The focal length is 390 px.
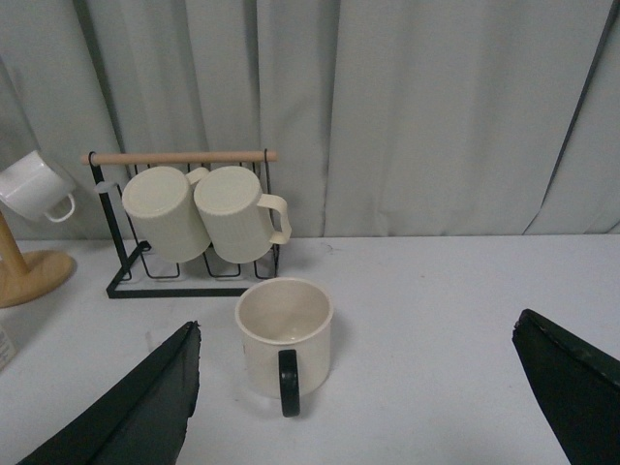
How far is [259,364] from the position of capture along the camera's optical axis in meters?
0.358

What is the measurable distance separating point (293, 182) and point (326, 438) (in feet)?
1.136

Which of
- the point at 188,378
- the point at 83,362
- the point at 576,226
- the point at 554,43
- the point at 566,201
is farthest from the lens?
the point at 576,226

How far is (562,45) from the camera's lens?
0.450m

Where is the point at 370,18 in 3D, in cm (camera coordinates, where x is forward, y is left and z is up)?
(43.5, -6.8, 24.8)

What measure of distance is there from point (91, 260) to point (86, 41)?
30.7cm

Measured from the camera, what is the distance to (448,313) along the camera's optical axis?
1.577 ft

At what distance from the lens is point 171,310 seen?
49.1cm

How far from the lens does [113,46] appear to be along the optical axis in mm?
472

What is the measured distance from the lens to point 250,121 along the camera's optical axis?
50.4 centimetres

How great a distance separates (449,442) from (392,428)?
0.049 metres

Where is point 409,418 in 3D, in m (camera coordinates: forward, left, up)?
(0.359, -0.092, -0.170)

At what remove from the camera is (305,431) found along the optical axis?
13.80 inches

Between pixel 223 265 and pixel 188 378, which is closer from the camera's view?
pixel 188 378

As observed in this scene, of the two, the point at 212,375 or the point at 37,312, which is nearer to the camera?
the point at 212,375

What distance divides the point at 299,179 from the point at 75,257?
36.9 centimetres

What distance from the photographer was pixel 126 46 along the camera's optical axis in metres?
0.467
